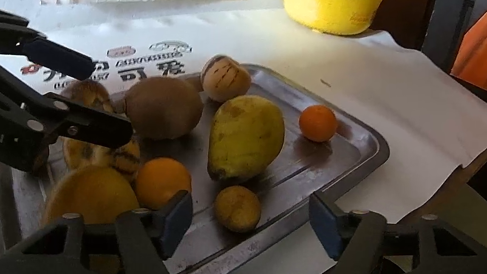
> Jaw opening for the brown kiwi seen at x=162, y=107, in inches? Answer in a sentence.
The true width of the brown kiwi seen at x=162, y=107 is 2.4 inches.
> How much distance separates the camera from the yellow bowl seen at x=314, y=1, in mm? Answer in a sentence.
In this image, the depth of the yellow bowl seen at x=314, y=1 is roughly 474 millimeters.
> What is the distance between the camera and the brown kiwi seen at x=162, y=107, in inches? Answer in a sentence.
Along the camera's viewing axis, the brown kiwi seen at x=162, y=107 is 8.9 inches out.
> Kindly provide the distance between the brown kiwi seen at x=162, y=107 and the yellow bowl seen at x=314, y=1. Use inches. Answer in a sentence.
Taking depth into account, the brown kiwi seen at x=162, y=107 and the yellow bowl seen at x=314, y=1 are 13.7 inches apart.
